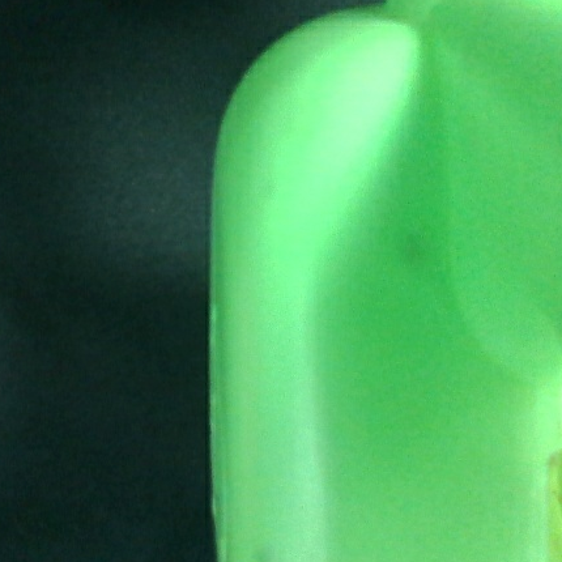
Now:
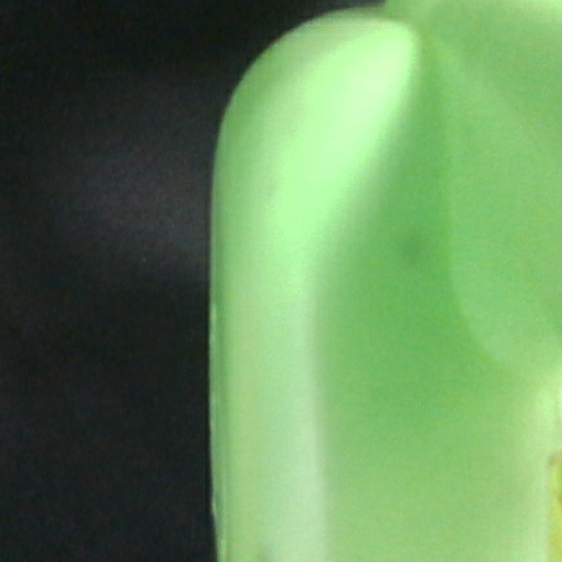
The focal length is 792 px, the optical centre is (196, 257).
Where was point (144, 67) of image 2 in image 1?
[141, 12]
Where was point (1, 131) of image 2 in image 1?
out of view
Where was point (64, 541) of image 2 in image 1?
[85, 502]
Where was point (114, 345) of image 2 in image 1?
[125, 300]
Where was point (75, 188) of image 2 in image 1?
[77, 141]
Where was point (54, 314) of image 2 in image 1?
[62, 271]
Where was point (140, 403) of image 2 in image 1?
[155, 357]
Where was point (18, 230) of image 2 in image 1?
[21, 187]
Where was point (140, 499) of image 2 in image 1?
[161, 456]
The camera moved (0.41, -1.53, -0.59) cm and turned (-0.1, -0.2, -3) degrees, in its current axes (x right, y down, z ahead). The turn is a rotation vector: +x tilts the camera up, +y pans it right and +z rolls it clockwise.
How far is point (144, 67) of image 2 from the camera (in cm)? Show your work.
Match in image 1: (141, 12)
Lens distortion: small
With the camera's turn undone = (141, 12) rotated by (0.1, 0.2, 3) degrees = (157, 8)
Shift in y = 8 - 67 = -59 px
Pixels from centre = 8 - 257 = -249 px
Depth = (focal length · move down - pixels from centre · move ahead) / shift = (792 · (-1.53) - (-249) · (-0.59)) / (-59) = (-1211.76 - 146.91) / (-59) = -1358.67 / (-59) = 23.0 cm
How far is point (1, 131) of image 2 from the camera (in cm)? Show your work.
Match in image 1: out of view, so can't triangulate
Estimated depth ≈ 23.8 cm
